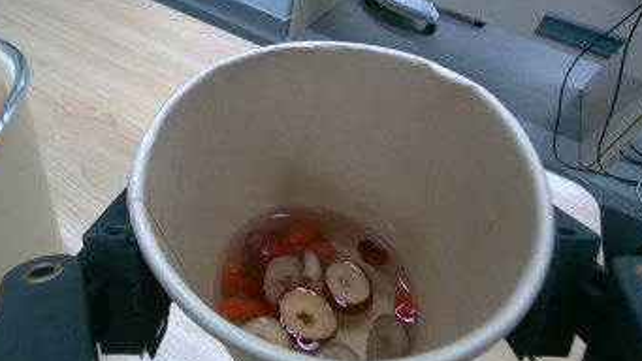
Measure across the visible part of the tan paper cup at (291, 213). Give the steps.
True size ≈ 7.1 cm
Edge pixels: (130, 213), (550, 213)
Size in the image = 550 − 130 = 420 px
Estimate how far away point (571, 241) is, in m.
0.067
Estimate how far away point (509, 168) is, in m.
0.080
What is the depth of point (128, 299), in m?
0.072
